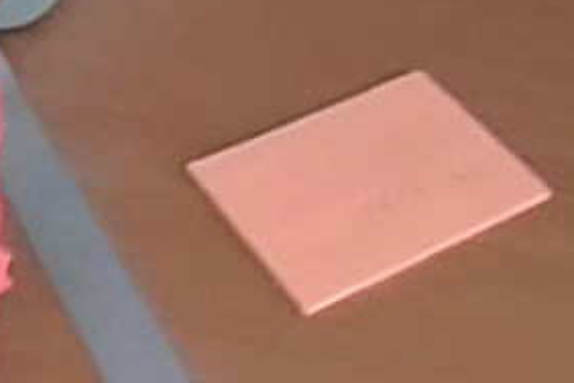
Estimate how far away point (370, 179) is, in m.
0.473
